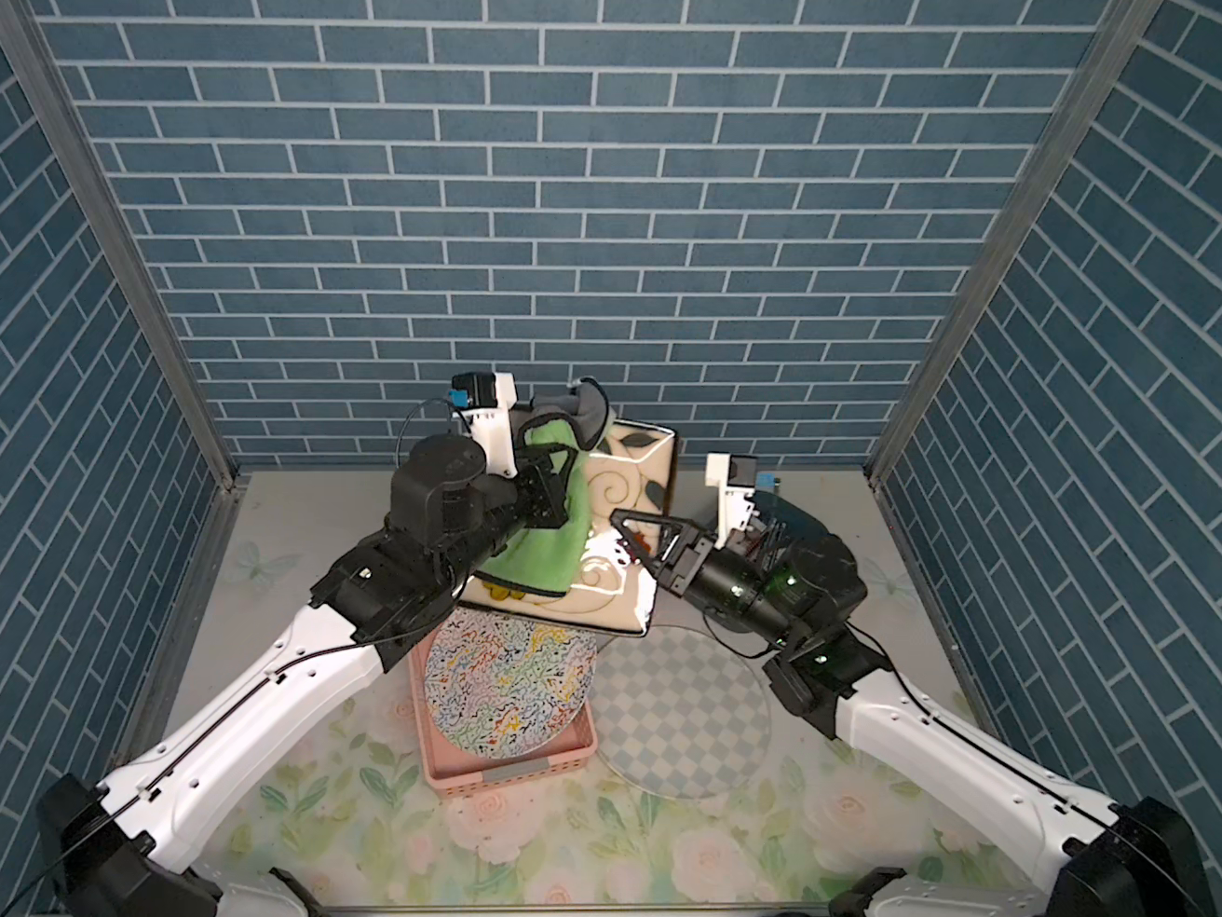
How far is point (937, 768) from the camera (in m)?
0.504
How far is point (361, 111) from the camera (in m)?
0.819
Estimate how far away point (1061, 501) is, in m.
0.855
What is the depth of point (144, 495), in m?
1.017
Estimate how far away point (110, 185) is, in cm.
87.9
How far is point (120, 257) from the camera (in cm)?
93.0
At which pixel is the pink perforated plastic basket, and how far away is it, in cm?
(445, 768), 88.3 cm
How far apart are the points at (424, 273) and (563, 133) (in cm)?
26.6
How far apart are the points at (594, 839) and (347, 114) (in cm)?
92.2
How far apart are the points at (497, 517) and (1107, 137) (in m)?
0.850
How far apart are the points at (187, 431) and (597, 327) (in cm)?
70.3
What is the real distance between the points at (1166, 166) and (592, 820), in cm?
95.4
